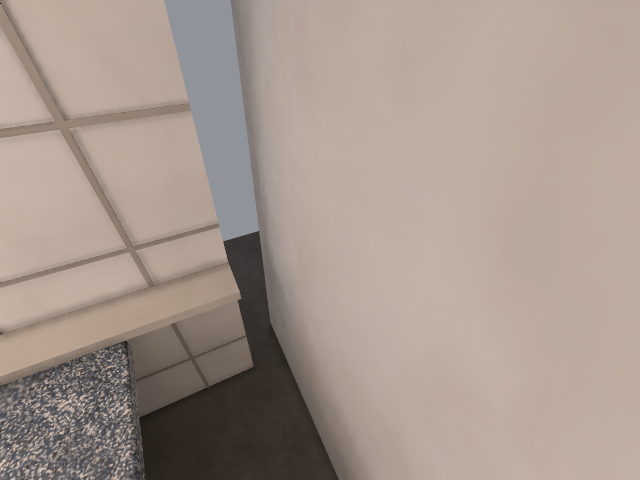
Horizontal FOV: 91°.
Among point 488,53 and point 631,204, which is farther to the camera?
point 488,53

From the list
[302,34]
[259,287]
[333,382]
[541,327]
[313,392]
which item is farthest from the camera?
[259,287]

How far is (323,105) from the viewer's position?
0.529 m

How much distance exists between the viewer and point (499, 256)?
11.91 inches

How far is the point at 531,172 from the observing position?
25.2cm

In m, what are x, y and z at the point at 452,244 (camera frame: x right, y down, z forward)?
(0.148, 0.005, 0.354)

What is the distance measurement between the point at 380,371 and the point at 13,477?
852 mm

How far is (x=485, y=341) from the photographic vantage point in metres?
0.352

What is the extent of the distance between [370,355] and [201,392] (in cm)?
134.7

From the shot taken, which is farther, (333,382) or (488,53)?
(333,382)

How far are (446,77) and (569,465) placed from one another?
38.6 centimetres

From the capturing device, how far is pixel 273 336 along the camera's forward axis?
189.1 centimetres

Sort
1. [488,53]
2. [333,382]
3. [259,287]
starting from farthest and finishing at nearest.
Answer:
[259,287] > [333,382] > [488,53]

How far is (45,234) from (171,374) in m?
0.912

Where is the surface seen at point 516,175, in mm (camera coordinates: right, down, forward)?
(164, -54, 264)

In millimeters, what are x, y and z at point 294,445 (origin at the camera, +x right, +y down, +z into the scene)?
(-122, 981, 1508)

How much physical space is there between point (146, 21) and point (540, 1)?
657 millimetres

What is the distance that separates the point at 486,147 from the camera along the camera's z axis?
0.281m

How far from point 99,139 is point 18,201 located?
0.747ft

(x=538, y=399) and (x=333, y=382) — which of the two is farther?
(x=333, y=382)

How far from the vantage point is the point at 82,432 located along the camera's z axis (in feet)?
2.532

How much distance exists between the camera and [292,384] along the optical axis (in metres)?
1.703

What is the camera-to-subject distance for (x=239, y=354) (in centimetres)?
159.6
